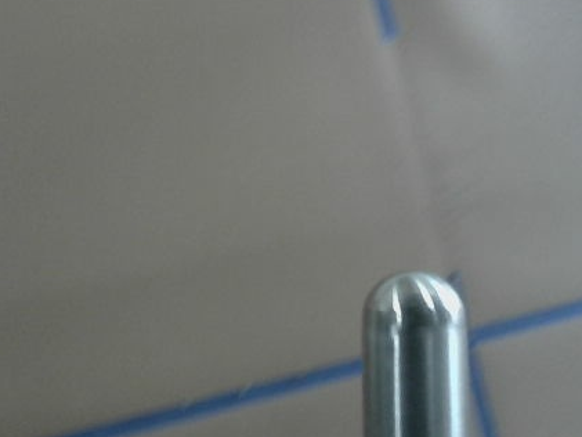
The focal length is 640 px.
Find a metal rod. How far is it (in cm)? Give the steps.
Location: (415, 314)
Opposite edges: (364, 403), (465, 402)
Size in the image = √((465 - 364)² + (403 - 402)²) = 101 px
True size ≈ 2.0 cm
Distance = focal length · true size / size in the image = 640 · 2.0 / 101 = 12.7 cm
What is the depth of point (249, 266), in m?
0.363
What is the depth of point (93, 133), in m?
0.370
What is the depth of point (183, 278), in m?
0.357
